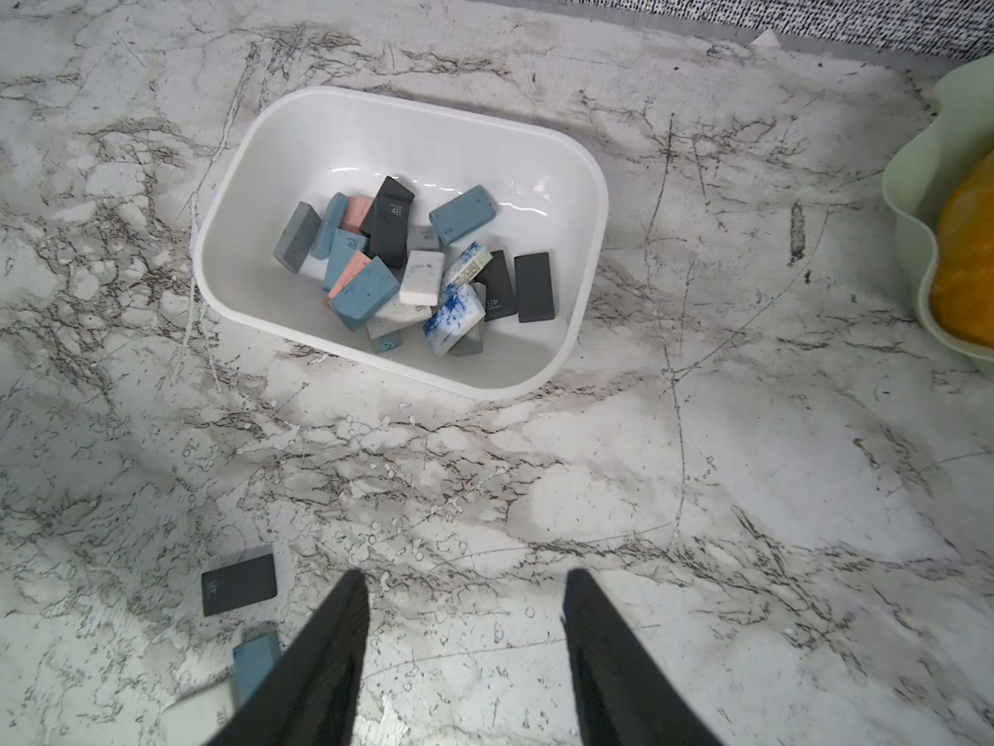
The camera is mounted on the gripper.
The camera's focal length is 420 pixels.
Question: Before approaching the blue eraser at (469, 211), how far must I move horizontally and vertically to be lined up in cm? Round it.
Answer: left by 0 / up by 4

Question: Hey, is the hand aimed at the black eraser at (531, 268) to within about 1.8 centimeters? (Y/N)
Answer: N

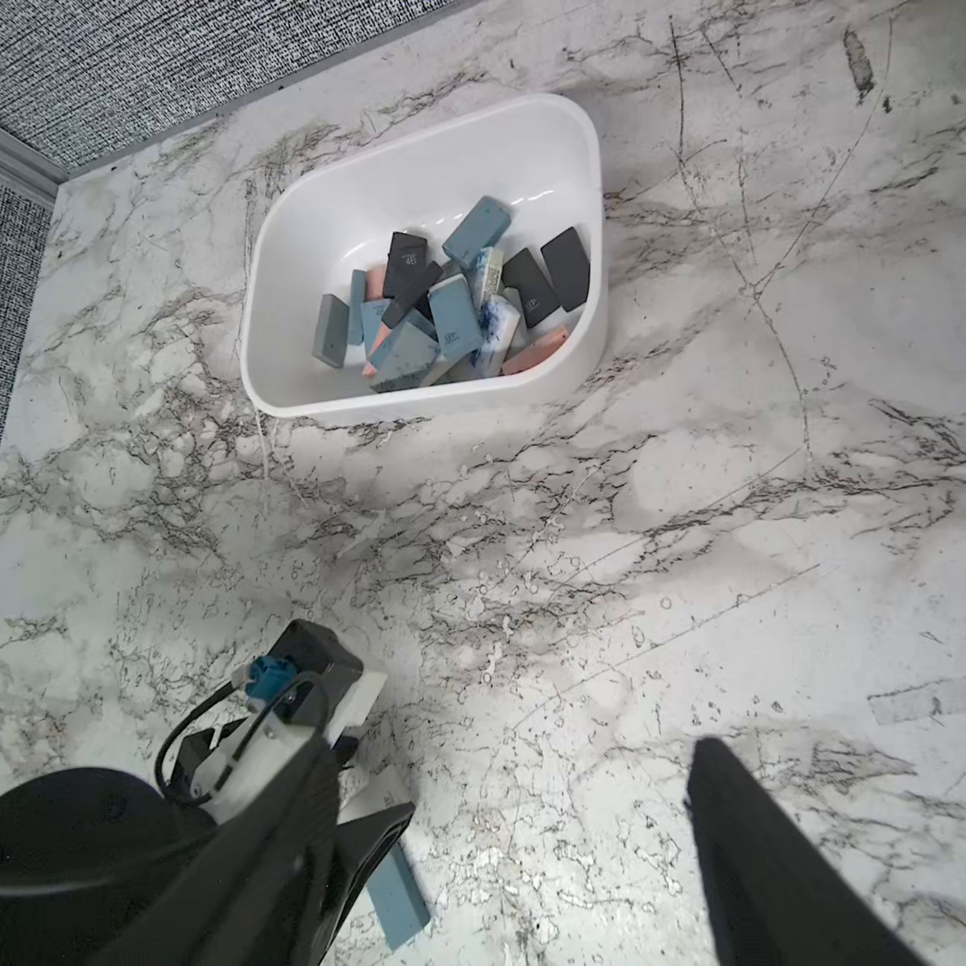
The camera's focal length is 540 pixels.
Question: Before approaching the white storage box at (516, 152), how far must I move horizontally and vertically to be lined up in cm? Round it.
Answer: left by 0 / up by 10

